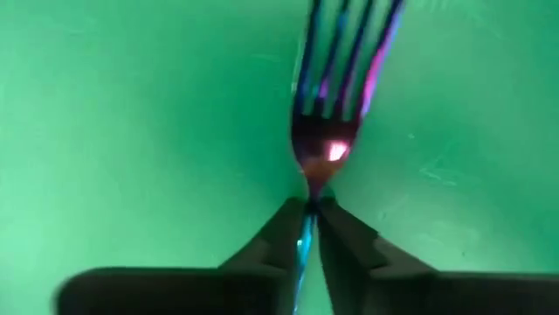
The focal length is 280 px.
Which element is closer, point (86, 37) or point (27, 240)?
point (86, 37)

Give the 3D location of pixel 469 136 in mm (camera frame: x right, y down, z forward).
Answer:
(61, -7, 91)

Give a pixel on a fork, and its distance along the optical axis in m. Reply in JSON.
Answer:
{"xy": [336, 96], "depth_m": 0.084}

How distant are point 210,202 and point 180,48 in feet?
0.176

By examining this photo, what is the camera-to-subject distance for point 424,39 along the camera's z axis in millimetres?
80

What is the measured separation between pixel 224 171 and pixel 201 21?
4.8 cm

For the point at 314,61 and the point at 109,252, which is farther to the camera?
the point at 109,252

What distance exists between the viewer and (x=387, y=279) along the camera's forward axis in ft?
0.167

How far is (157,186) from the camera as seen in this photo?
104 millimetres

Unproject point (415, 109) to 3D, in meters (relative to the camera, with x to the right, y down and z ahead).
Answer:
(0.042, -0.015, 0.088)

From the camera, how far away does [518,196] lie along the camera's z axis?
0.323 feet

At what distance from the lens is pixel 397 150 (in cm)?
9.4

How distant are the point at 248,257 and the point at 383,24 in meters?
0.071

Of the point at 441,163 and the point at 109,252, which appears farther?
the point at 109,252

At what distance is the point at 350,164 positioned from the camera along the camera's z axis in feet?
0.308

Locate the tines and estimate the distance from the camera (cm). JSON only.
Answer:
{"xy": [354, 58], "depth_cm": 8.0}

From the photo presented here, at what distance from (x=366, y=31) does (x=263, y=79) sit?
32 millimetres

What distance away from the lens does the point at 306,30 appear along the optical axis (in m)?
0.080

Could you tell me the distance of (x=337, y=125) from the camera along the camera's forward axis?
87 millimetres
